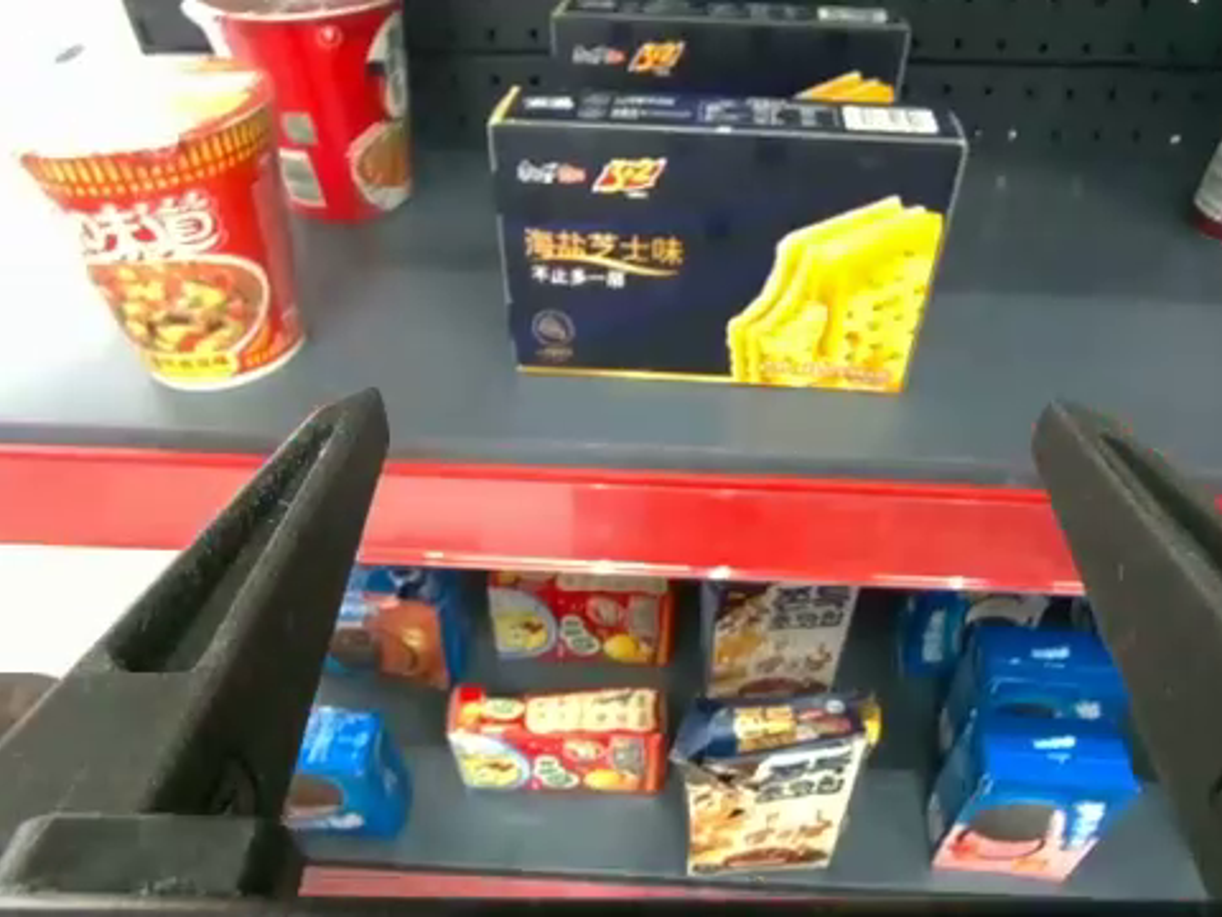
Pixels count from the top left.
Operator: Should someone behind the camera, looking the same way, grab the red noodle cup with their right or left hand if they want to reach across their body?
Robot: right
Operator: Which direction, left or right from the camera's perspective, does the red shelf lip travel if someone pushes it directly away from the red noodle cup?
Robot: right
